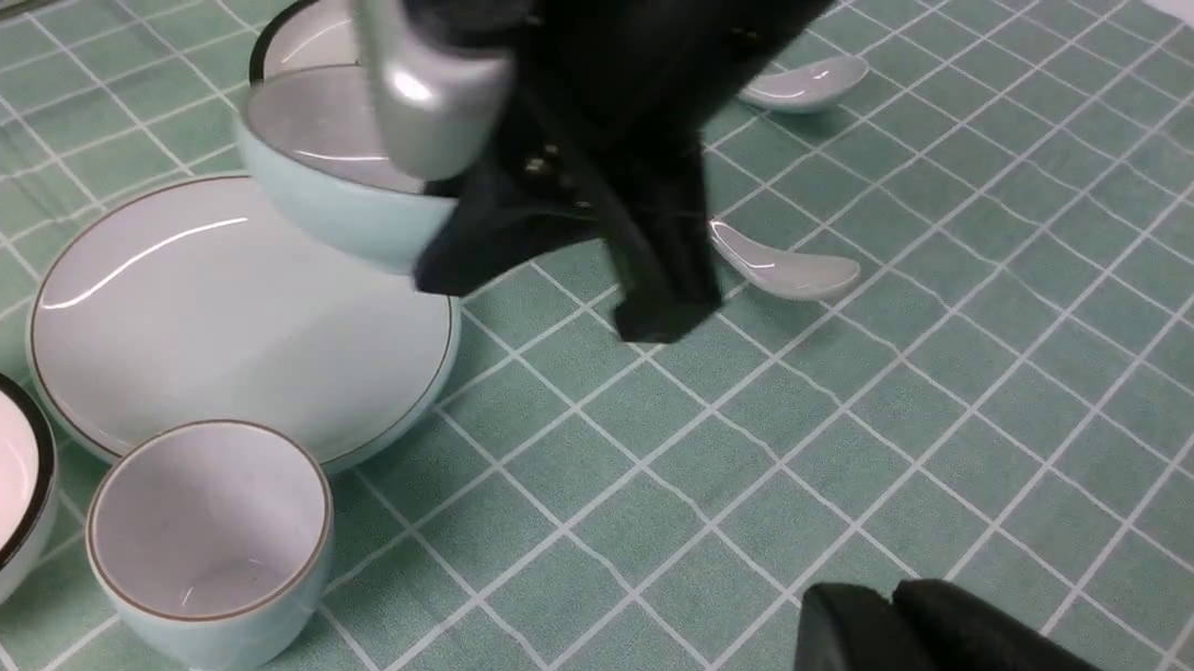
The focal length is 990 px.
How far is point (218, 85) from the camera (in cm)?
55.1
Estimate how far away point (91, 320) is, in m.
0.425
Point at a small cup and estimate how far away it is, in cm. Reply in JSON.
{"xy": [209, 538], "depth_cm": 36.4}
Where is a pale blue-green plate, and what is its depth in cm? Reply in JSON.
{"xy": [209, 317], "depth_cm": 44.3}
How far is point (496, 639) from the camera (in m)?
0.369
